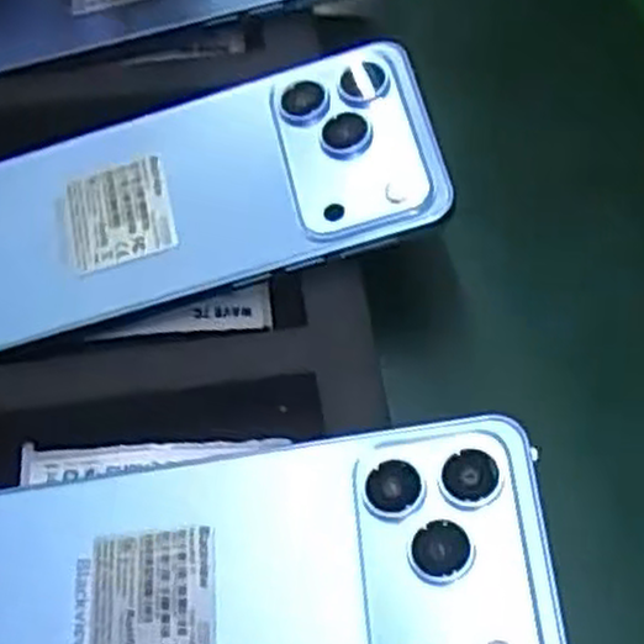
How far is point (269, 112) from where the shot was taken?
0.318 m

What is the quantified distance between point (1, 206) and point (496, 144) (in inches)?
7.07

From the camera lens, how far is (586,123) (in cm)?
37.0

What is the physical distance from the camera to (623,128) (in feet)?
1.210

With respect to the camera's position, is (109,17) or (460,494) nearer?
(460,494)

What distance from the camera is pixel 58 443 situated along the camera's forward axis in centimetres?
29.3

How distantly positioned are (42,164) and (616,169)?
0.687 feet

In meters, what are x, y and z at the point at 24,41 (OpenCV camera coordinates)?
(-0.110, -0.103, 0.359)

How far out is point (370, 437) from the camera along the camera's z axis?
26.0 cm

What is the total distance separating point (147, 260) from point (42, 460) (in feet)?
0.230

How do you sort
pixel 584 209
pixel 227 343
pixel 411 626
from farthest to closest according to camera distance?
1. pixel 584 209
2. pixel 227 343
3. pixel 411 626

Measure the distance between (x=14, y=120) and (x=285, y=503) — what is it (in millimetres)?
178

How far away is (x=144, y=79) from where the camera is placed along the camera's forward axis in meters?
0.346

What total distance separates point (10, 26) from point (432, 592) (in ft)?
0.855

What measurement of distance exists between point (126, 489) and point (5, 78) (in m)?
0.174

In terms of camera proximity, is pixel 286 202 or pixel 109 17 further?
pixel 109 17

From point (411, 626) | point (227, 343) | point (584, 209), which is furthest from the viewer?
point (584, 209)

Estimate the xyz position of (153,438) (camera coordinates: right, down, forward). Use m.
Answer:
(-0.052, 0.036, 0.291)

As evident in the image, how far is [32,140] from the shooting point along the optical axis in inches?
13.25

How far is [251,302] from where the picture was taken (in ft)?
1.042

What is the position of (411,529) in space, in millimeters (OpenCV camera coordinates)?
(23, 54, 246)

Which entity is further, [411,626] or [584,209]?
[584,209]

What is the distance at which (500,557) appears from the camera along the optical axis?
0.784 ft
